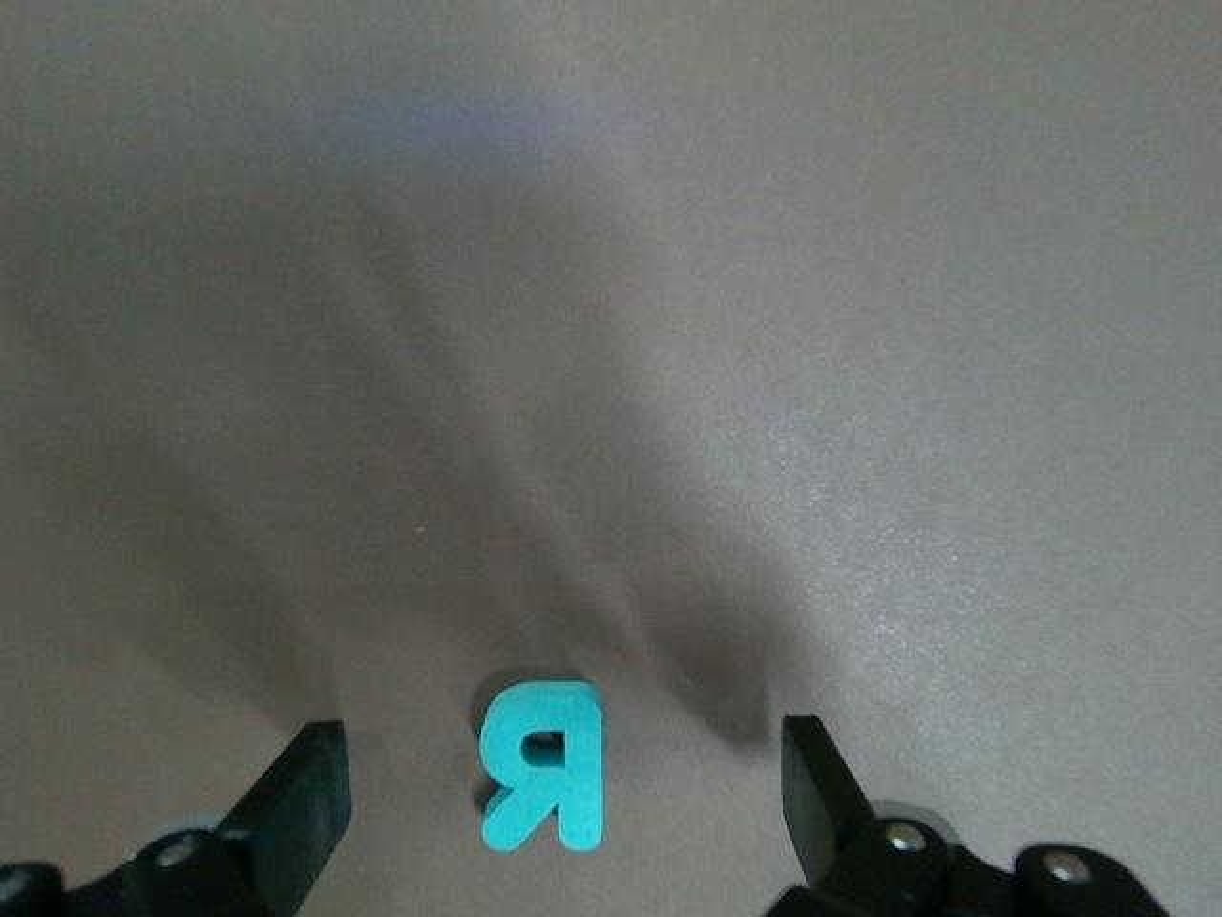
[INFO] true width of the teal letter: 24 millimeters
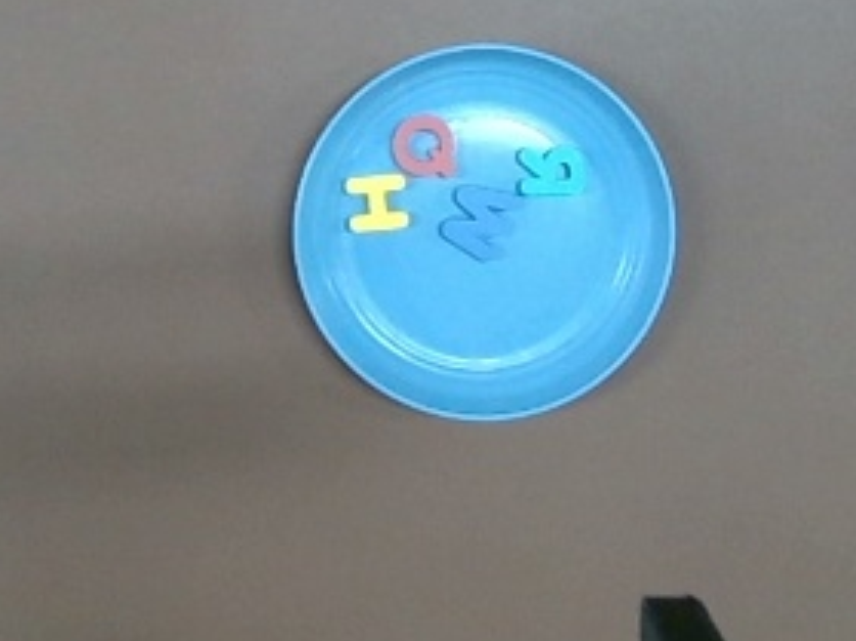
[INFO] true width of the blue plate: 195 millimeters
